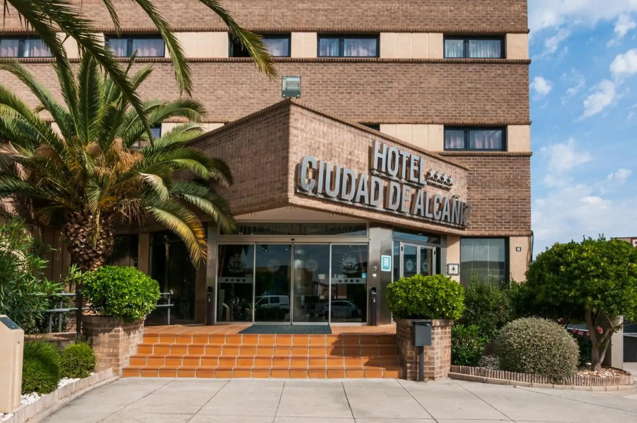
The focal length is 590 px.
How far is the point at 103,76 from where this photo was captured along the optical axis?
14.4 m

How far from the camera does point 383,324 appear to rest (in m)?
17.1

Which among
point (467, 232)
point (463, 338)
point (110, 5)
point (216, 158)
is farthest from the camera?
point (467, 232)

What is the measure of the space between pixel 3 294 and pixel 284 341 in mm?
6751

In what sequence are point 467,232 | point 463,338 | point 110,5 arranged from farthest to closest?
point 467,232 > point 463,338 > point 110,5

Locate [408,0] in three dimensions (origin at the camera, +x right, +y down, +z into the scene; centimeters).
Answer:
(324, -765, 2168)

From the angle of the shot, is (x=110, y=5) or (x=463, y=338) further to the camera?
(x=463, y=338)

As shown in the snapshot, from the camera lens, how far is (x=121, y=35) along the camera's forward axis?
21121mm

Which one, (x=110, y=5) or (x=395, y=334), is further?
(x=395, y=334)

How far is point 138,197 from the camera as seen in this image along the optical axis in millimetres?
14645

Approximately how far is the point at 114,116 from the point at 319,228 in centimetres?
667

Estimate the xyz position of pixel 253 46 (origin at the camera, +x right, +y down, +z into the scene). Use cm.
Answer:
(-97, -245, 872)

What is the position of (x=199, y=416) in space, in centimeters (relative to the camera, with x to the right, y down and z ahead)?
(-170, 292, 823)

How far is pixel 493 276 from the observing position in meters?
20.6

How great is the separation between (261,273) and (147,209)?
14.0 feet

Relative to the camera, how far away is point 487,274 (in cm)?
2088

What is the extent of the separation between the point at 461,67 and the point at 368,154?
23.8 ft

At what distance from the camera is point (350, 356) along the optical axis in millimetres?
12934

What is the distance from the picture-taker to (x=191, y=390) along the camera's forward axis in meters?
10.3

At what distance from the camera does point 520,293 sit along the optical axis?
48.9ft

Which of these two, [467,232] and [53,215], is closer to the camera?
[53,215]

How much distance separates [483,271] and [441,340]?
9176mm

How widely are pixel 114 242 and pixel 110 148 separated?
112 inches
